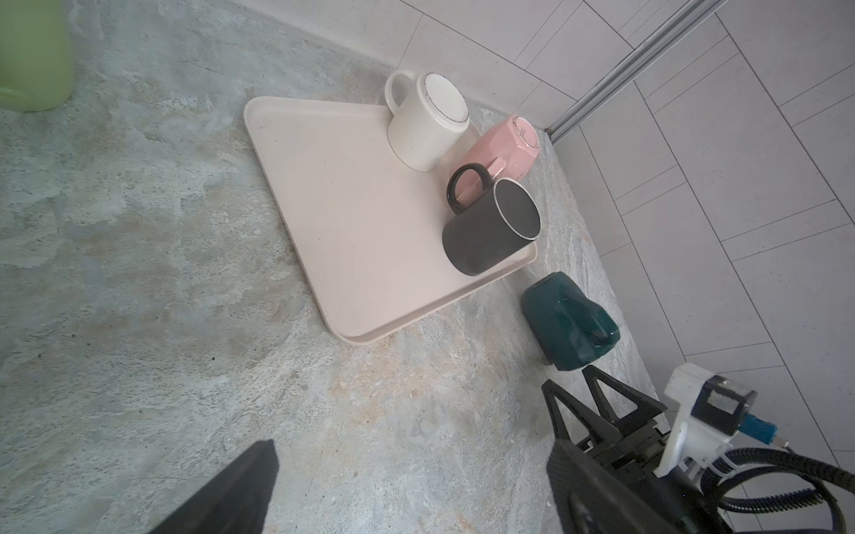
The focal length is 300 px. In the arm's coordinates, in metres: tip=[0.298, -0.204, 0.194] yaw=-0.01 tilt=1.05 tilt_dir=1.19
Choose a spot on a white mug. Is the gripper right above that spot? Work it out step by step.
White mug: at (429, 125)
Where the gripper would land: (292, 446)
Offset right in the image ≈ 0.085 m
Offset up in the image ≈ 0.324 m
Image right, in the arm's axes = (cos(yaw), sin(yaw)) = (cos(-0.01), sin(-0.01)) = (1.000, -0.010)
Image up, in the arm's axes = (-sin(yaw), cos(yaw)) = (0.010, 1.000)
Move = offset right * image right + offset up * image up = 0.085 * (1.000, -0.010) + 0.324 * (0.010, 1.000) = (0.088, 0.323) m
New position = tip + move = (0.298, -0.204) + (0.088, 0.323) = (0.386, 0.119) m
Distance to move = sqrt(0.088^2 + 0.323^2) = 0.335 m
Lined up (within 0.02 m)? 0.335 >= 0.02, so no
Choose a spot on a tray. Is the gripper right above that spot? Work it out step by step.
Tray: at (366, 212)
Where the gripper would land: (292, 446)
Offset right in the image ≈ 0.040 m
Offset up in the image ≈ 0.225 m
Image right, in the arm's axes = (cos(yaw), sin(yaw)) = (cos(-0.01), sin(-0.01)) = (1.000, -0.010)
Image up, in the arm's axes = (-sin(yaw), cos(yaw)) = (0.010, 1.000)
Move = offset right * image right + offset up * image up = 0.040 * (1.000, -0.010) + 0.225 * (0.010, 1.000) = (0.042, 0.225) m
New position = tip + move = (0.298, -0.204) + (0.042, 0.225) = (0.340, 0.021) m
Distance to move = sqrt(0.042^2 + 0.225^2) = 0.229 m
Lined up (within 0.02 m)? 0.229 >= 0.02, so no
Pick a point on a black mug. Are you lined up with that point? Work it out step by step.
Black mug: at (491, 228)
Where the gripper would land: (292, 446)
Offset right in the image ≈ 0.161 m
Offset up in the image ≈ 0.203 m
Image right, in the arm's axes = (cos(yaw), sin(yaw)) = (cos(-0.01), sin(-0.01)) = (1.000, -0.010)
Image up, in the arm's axes = (-sin(yaw), cos(yaw)) = (0.010, 1.000)
Move = offset right * image right + offset up * image up = 0.161 * (1.000, -0.010) + 0.203 * (0.010, 1.000) = (0.163, 0.201) m
New position = tip + move = (0.298, -0.204) + (0.163, 0.201) = (0.461, -0.003) m
Distance to move = sqrt(0.163^2 + 0.201^2) = 0.259 m
Lined up (within 0.02 m)? 0.259 >= 0.02, so no
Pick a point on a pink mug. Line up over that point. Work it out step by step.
Pink mug: at (506, 149)
Where the gripper would land: (292, 446)
Offset right in the image ≈ 0.181 m
Offset up in the image ≈ 0.312 m
Image right, in the arm's axes = (cos(yaw), sin(yaw)) = (cos(-0.01), sin(-0.01)) = (1.000, -0.010)
Image up, in the arm's axes = (-sin(yaw), cos(yaw)) = (0.010, 1.000)
Move = offset right * image right + offset up * image up = 0.181 * (1.000, -0.010) + 0.312 * (0.010, 1.000) = (0.184, 0.310) m
New position = tip + move = (0.298, -0.204) + (0.184, 0.310) = (0.482, 0.106) m
Distance to move = sqrt(0.184^2 + 0.310^2) = 0.360 m
Lined up before moving (within 0.02 m)? 0.360 >= 0.02, so no
